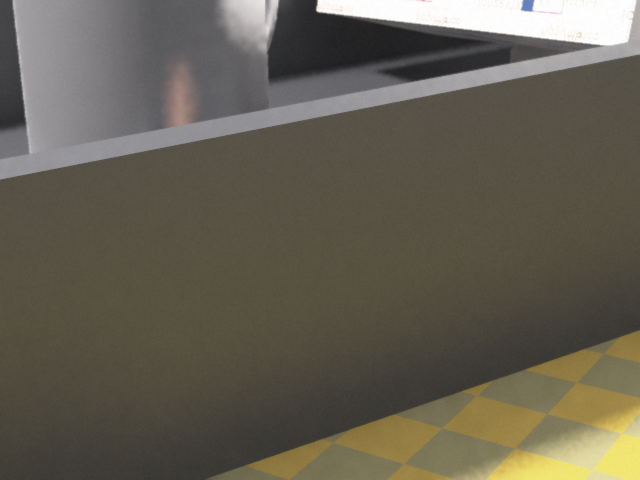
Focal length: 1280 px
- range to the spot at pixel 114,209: 0.24 meters
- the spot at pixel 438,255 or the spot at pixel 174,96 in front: The spot at pixel 438,255
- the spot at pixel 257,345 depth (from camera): 0.27 meters
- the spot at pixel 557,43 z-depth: 0.48 meters
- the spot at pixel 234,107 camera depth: 0.44 meters
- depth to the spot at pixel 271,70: 0.59 meters
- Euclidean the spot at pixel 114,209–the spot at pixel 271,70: 0.36 meters
